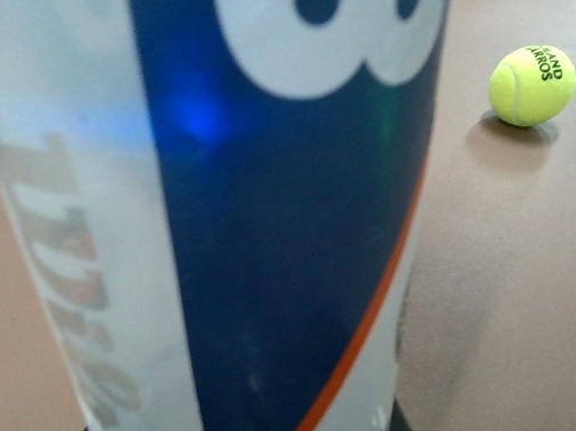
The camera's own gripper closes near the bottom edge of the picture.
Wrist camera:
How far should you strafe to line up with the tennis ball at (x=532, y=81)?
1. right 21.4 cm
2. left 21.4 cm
1.
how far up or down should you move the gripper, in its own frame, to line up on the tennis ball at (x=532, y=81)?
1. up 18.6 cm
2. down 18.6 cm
1.
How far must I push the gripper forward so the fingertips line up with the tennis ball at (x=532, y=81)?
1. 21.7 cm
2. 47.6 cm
1.
